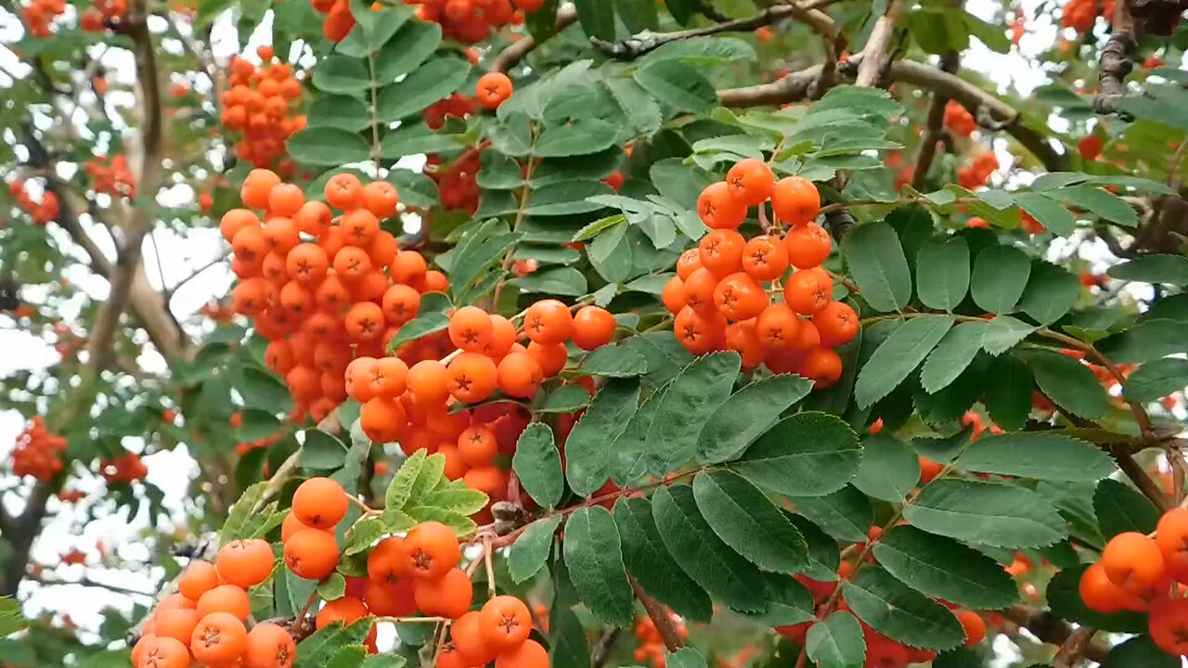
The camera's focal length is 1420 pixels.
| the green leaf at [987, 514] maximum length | 3.6 centimetres |
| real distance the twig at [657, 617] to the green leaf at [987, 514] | 8.7 centimetres |
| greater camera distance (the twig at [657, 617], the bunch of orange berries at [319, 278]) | the bunch of orange berries |
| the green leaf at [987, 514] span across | 1.4 centimetres |
